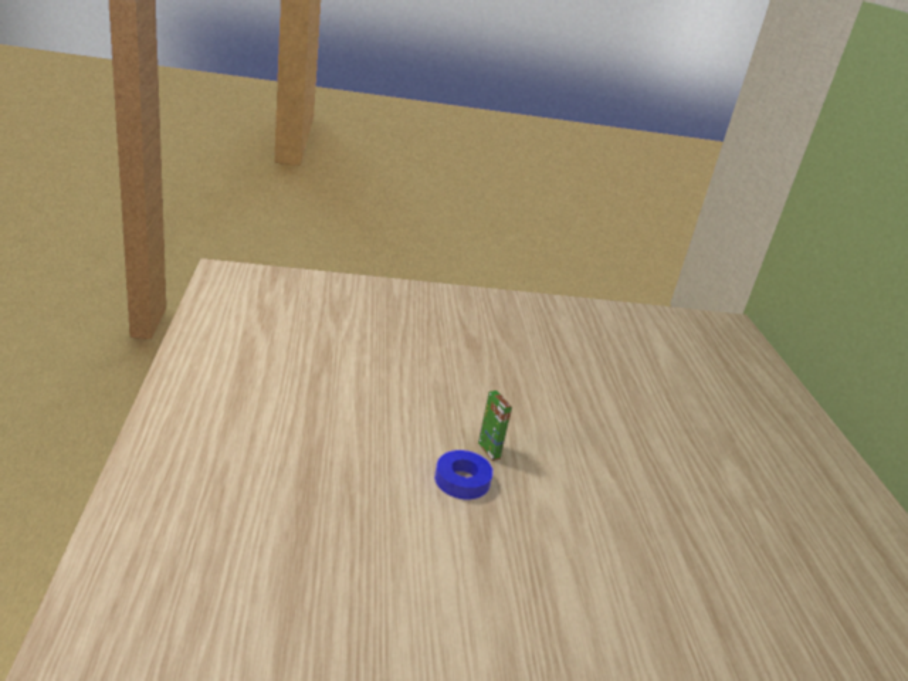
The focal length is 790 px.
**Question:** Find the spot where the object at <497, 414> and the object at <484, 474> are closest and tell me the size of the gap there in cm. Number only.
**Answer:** 2.2

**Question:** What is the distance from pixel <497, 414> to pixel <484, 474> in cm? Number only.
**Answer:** 7.4

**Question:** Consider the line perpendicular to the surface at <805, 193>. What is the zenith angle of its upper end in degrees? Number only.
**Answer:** 90

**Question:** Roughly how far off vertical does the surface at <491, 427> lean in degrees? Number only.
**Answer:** 1

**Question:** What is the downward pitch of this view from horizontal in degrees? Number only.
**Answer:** 30

